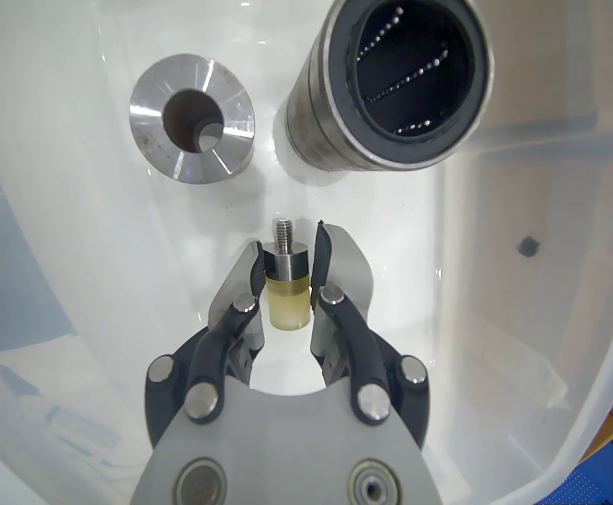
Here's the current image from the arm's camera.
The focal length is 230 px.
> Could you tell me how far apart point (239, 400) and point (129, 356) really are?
13.2 centimeters
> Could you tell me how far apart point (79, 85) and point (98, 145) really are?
2.8 centimeters
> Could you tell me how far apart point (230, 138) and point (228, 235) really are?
6.8 centimeters
